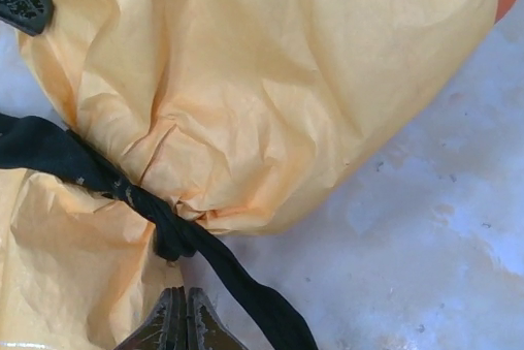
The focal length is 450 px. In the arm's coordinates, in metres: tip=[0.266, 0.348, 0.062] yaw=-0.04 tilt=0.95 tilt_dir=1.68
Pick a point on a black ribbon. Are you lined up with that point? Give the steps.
Black ribbon: at (6, 142)
Spot straight below the gripper: (208, 290)
Offset right in the picture ≈ -0.067 m
Offset up in the picture ≈ 0.055 m
Picture right, in the arm's axes = (cos(yaw), sin(yaw)) = (cos(-0.04), sin(-0.04)) = (0.999, -0.040)
Picture up, in the arm's axes = (-sin(yaw), cos(yaw)) = (0.040, 0.999)
Move = offset right × picture right + offset up × picture up = -0.067 × (0.999, -0.040) + 0.055 × (0.040, 0.999) = (-0.065, 0.058) m
New position = tip + move = (0.266, 0.348) + (-0.065, 0.058) = (0.201, 0.406) m
Distance to move = √((-0.065)² + 0.058²) = 0.087 m
Lined up (within 0.02 m)? 0.087 ≥ 0.02, so no
